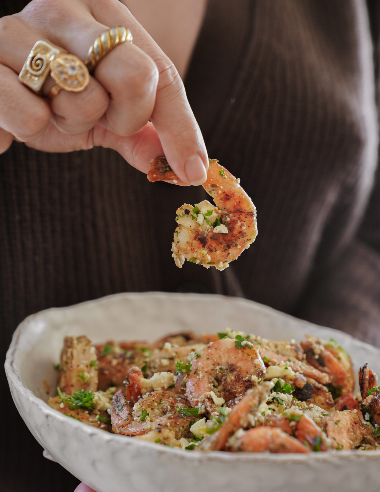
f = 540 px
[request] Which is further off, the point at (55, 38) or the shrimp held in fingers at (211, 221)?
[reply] shrimp held in fingers at (211, 221)
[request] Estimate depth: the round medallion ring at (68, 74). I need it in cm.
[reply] 20.2
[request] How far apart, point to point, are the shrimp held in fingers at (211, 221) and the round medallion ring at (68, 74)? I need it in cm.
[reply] 9.1
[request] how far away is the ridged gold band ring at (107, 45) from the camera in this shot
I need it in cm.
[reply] 20.2
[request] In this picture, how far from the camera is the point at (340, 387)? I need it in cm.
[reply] 27.1
